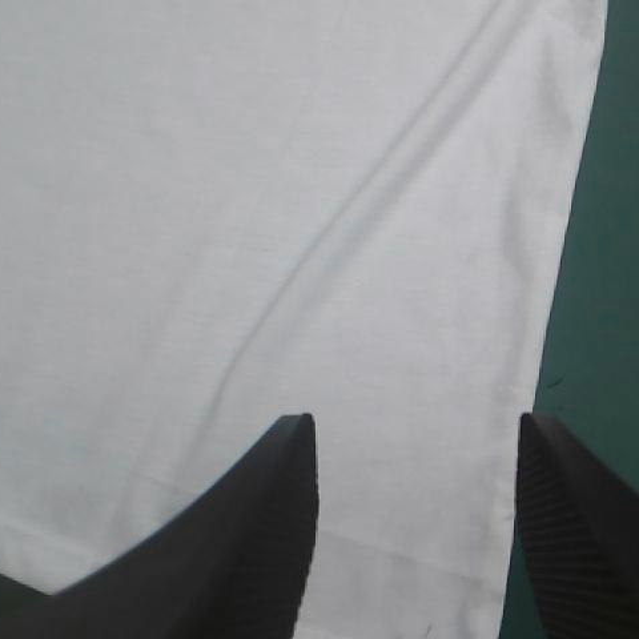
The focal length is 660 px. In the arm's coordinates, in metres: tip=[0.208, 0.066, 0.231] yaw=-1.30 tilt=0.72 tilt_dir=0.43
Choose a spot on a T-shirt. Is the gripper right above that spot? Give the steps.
T-shirt: at (248, 200)
Going straight down, the gripper lands at: (458, 498)
Error right in the image ≈ -0.098 m
Error up in the image ≈ 0.135 m
Image right, in the arm's axes = (cos(yaw), sin(yaw)) = (cos(-1.30), sin(-1.30)) = (0.267, -0.964)
Image up, in the arm's axes = (-sin(yaw), cos(yaw)) = (0.964, 0.267)
Move = error right × image right + error up × image up = -0.098 × (0.267, -0.964) + 0.135 × (0.964, 0.267) = (0.104, 0.131) m
Target = tip + move = (0.208, 0.066) + (0.104, 0.131) = (0.312, 0.197) m
Distance to move = √(0.104² + 0.131²) = 0.167 m
Lined up (within 0.02 m)? 0.167 ≥ 0.02, so no
